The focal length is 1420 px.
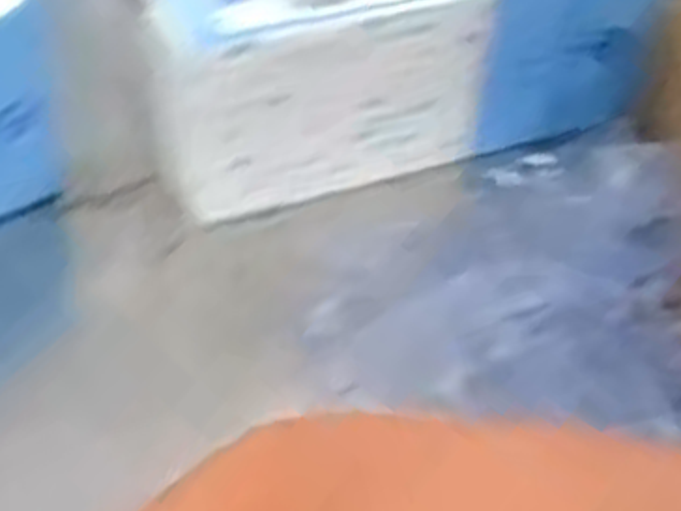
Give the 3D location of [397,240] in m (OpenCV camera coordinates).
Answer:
(0.038, -0.010, 0.965)

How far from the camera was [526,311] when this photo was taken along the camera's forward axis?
86.1cm

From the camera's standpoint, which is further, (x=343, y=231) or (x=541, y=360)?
(x=343, y=231)

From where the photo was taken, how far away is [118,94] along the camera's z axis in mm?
877

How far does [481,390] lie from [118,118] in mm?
280

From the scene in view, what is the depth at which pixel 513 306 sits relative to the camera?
2.846 feet

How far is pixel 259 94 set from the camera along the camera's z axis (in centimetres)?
88.4

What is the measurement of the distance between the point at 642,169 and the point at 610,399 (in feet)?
0.534

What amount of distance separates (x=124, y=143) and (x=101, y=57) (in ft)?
0.217

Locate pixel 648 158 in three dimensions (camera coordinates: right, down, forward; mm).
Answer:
(196, -62, 915)

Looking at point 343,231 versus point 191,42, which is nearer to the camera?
point 191,42

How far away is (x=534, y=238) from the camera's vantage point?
0.901 metres

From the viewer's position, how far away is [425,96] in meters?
0.928

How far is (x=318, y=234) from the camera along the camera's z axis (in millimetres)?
940

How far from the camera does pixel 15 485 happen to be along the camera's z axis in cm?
88.7

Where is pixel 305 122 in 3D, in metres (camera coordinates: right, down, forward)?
(-0.022, -0.085, 0.909)

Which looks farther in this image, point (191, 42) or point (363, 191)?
point (363, 191)

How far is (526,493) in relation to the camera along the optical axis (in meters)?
0.344

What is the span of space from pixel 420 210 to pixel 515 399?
17.4 cm

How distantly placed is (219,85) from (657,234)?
0.925ft

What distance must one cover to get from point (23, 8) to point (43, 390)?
0.790 feet
